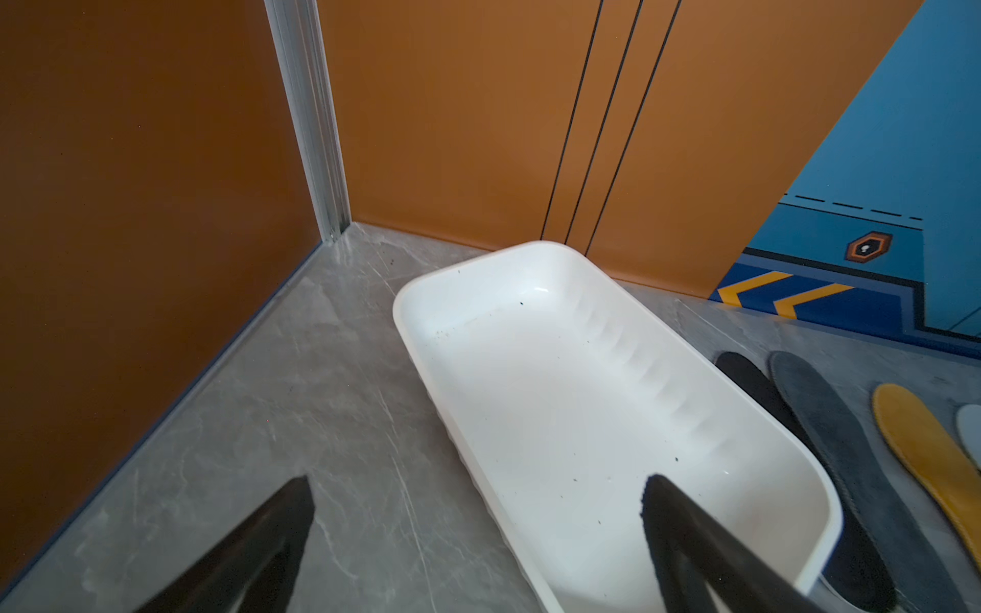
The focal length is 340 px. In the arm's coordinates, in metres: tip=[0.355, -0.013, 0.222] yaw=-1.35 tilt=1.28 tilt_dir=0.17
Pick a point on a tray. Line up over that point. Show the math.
Tray: at (580, 401)
Spot straight below the gripper: (434, 609)
Error right in the picture ≈ 0.140 m
Error up in the picture ≈ 0.160 m
Picture right, in the arm's axes = (cos(yaw), sin(yaw)) = (cos(-1.35), sin(-1.35)) = (0.219, -0.976)
Picture up, in the arm's axes = (-sin(yaw), cos(yaw)) = (0.976, 0.219)
Move = error right × picture right + error up × picture up = 0.140 × (0.219, -0.976) + 0.160 × (0.976, 0.219) = (0.187, -0.102) m
New position = tip + move = (0.355, -0.013) + (0.187, -0.102) = (0.542, -0.115) m
Distance to move = √(0.187² + (-0.102)²) = 0.213 m
Lined up before moving (within 0.02 m)? 0.213 ≥ 0.02, so no
